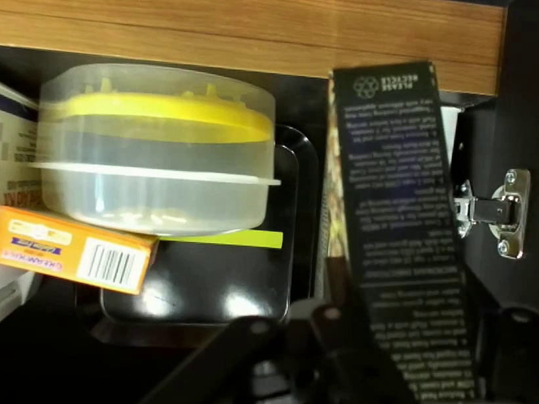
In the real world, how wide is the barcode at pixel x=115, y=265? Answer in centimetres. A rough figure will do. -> Roughly 3cm.
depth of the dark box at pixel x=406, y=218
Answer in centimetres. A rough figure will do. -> I'd estimate 14cm.
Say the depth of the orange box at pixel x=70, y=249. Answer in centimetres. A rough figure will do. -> That's 34cm.
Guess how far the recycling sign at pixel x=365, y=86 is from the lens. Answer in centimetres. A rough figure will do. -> 15cm or so.
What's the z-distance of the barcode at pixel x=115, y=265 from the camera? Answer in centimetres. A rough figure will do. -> It's 35cm away.
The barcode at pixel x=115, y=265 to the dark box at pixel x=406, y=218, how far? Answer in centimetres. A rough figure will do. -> I'd say 27cm.
